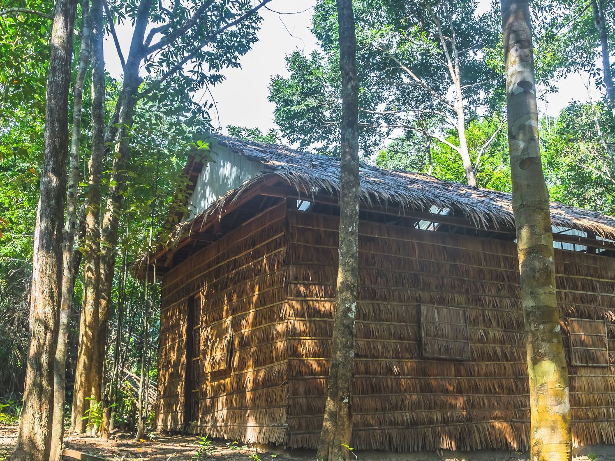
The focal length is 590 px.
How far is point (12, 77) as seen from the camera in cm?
753

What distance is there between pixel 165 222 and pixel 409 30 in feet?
36.4

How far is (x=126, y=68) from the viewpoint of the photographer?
323 inches

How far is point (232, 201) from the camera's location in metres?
5.87

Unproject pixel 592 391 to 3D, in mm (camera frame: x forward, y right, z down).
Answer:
(7630, 3801, 2156)

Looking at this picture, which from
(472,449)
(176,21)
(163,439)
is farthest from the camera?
(176,21)

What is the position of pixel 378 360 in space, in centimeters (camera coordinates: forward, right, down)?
(631, 77, 140)

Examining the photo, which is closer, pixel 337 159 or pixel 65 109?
pixel 65 109

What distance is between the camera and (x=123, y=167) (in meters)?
7.50

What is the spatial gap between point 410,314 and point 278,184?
86.8 inches

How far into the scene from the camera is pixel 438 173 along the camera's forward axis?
2001 cm

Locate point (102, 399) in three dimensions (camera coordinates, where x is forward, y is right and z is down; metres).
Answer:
(7.76, -2.65, 2.19)

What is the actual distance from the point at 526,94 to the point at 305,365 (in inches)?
141

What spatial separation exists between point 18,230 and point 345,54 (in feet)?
31.4

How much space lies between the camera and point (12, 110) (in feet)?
27.6

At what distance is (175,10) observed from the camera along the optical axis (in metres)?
9.56

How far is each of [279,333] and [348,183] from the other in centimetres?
180

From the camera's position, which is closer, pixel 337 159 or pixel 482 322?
pixel 482 322

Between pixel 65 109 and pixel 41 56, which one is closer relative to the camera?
pixel 65 109

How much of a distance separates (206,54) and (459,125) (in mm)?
8607

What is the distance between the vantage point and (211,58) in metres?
10.3

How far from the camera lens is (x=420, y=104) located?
61.1ft

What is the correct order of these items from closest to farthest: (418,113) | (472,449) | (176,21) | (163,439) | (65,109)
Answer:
1. (65,109)
2. (472,449)
3. (163,439)
4. (176,21)
5. (418,113)
